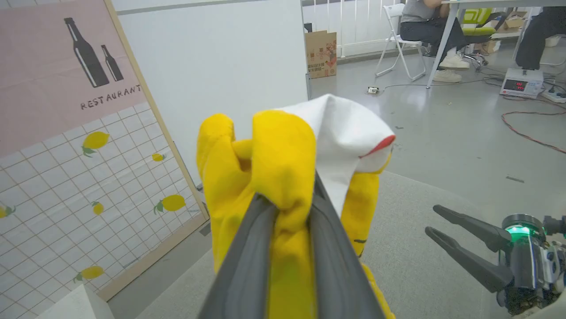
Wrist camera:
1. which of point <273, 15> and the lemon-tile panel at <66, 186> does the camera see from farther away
point <273, 15>
